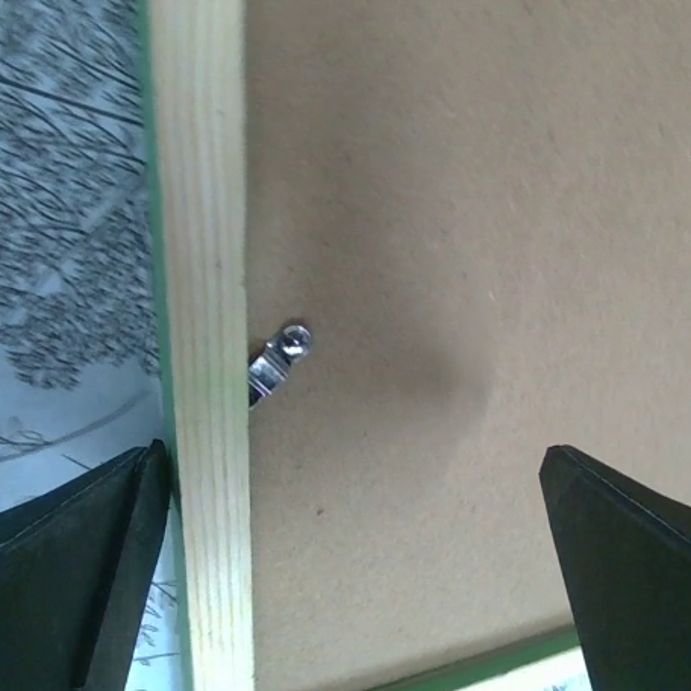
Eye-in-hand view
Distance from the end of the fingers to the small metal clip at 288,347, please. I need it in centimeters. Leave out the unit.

2.9

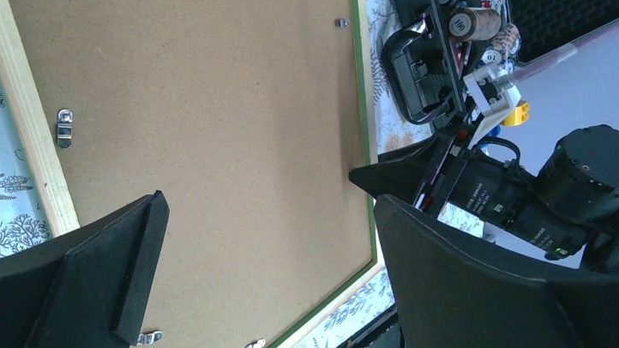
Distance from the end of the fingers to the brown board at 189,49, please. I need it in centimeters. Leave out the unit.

16.5

